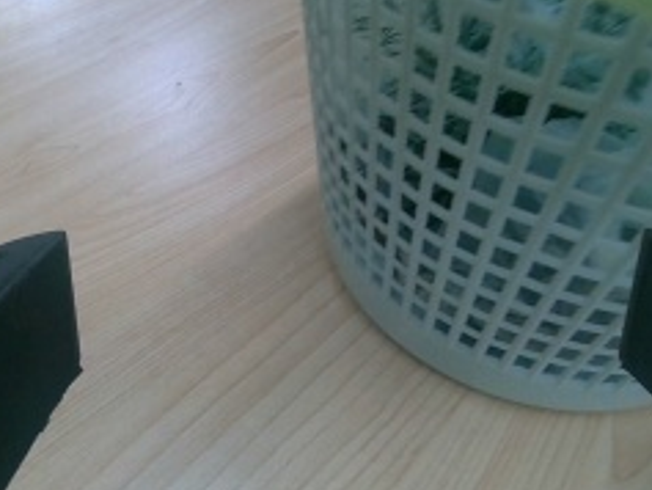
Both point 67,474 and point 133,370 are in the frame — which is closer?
point 67,474

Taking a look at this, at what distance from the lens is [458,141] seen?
5.85 inches

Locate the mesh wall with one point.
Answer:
(526,235)

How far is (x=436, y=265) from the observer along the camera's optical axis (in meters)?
0.187

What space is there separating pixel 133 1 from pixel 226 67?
0.363 ft

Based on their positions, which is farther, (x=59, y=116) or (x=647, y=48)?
(x=59, y=116)

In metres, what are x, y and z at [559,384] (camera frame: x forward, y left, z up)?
(0.211, -0.079, -0.047)

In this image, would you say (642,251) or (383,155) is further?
(383,155)

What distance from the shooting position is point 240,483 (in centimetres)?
20.9

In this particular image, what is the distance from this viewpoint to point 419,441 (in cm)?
22.5

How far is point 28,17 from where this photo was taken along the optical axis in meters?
0.392

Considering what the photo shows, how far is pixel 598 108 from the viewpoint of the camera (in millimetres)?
126

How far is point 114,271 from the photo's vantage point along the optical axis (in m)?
0.261

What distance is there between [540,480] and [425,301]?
7.8cm

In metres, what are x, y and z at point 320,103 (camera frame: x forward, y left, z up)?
(0.197, 0.002, 0.047)

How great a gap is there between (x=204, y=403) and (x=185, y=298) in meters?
0.049

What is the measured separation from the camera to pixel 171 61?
0.368 meters

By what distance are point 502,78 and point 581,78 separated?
1.6 centimetres
